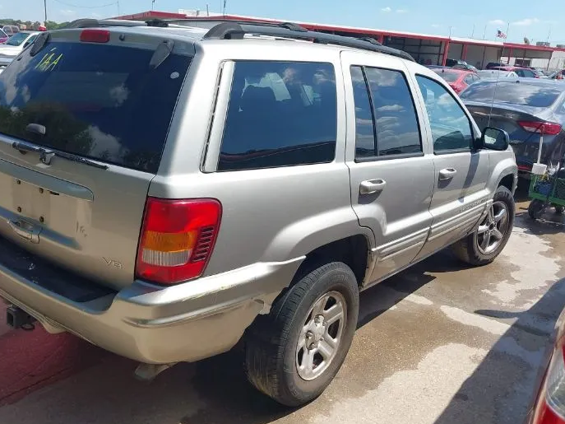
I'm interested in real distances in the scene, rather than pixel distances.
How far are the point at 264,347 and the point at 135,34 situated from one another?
1.63 m

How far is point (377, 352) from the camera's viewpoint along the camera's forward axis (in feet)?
12.0

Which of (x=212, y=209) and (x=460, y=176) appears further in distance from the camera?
(x=460, y=176)

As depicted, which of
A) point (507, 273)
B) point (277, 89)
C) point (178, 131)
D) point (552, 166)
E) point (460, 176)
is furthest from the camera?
point (552, 166)

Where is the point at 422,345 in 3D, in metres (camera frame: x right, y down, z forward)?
(0.96, 0.92, 3.81)

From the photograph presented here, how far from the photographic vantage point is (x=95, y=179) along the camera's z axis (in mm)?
2271

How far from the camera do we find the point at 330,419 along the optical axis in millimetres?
2967

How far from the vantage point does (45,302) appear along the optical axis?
7.97ft

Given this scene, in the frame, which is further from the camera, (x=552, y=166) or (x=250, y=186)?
(x=552, y=166)

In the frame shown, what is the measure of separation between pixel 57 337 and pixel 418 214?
2519mm

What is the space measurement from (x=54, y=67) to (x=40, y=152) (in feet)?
1.84

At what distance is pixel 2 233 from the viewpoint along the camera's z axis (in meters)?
2.83

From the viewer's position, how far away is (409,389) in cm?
330

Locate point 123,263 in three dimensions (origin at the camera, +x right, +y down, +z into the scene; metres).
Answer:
(-0.67, 0.21, 2.26)

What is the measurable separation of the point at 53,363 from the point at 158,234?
1611mm

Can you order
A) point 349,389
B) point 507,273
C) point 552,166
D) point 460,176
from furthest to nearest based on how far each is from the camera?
point 552,166
point 507,273
point 460,176
point 349,389

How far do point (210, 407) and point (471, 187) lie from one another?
2717mm

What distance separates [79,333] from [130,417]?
652 mm

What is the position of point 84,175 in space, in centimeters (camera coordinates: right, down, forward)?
(-85, -16, 230)

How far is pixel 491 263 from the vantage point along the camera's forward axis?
18.3ft

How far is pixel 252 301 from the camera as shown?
8.21 feet

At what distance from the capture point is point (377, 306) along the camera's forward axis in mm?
4343

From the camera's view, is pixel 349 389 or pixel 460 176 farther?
pixel 460 176
